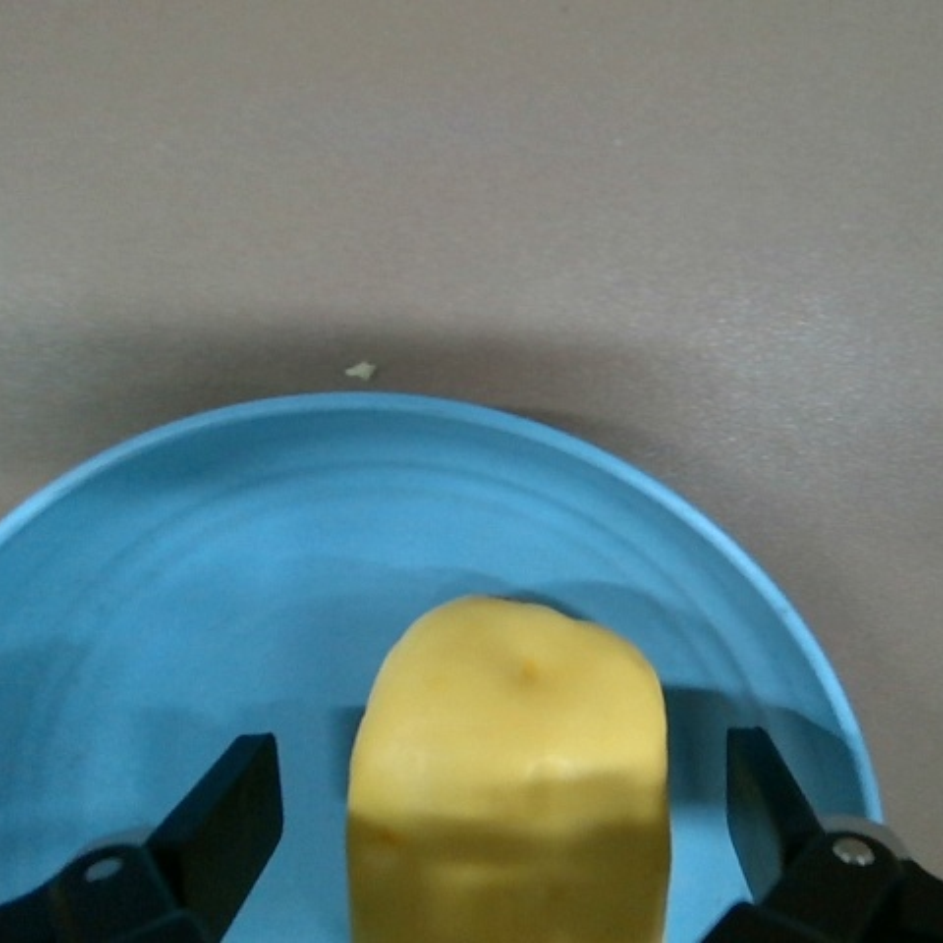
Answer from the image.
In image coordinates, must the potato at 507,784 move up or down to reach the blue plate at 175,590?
up
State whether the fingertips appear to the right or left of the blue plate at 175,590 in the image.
right
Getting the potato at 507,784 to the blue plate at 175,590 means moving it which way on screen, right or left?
left
